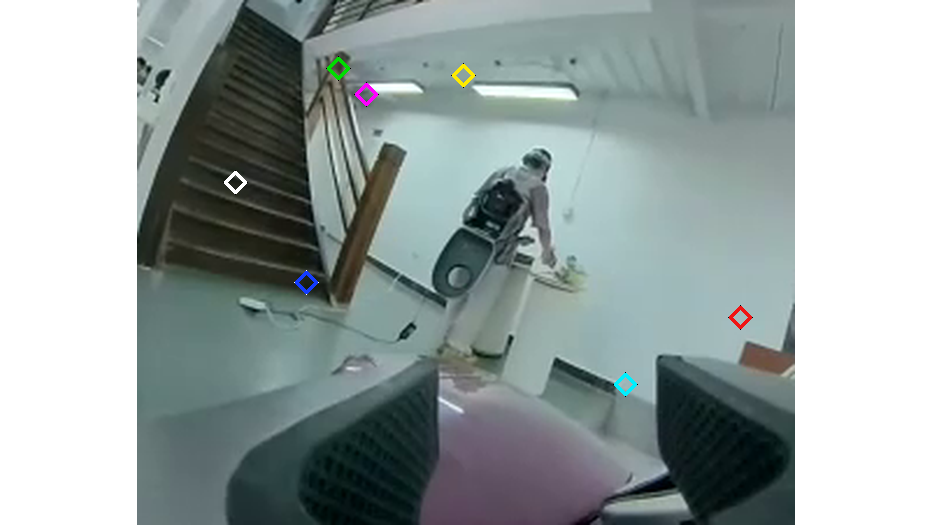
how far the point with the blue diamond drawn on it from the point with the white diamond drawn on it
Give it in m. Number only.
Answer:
1.01
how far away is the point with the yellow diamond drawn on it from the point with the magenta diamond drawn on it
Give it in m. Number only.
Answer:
2.38
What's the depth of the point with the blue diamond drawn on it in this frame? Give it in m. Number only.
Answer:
2.65
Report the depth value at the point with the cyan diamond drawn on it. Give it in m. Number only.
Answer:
2.51
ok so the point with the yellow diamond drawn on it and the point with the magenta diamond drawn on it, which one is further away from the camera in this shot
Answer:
point with the magenta diamond drawn on it
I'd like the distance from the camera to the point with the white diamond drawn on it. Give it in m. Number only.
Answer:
2.67
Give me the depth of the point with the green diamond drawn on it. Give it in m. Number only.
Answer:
3.79
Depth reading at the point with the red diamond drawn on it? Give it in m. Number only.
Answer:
2.02
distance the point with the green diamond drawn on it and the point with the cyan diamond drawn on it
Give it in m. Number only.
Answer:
4.45
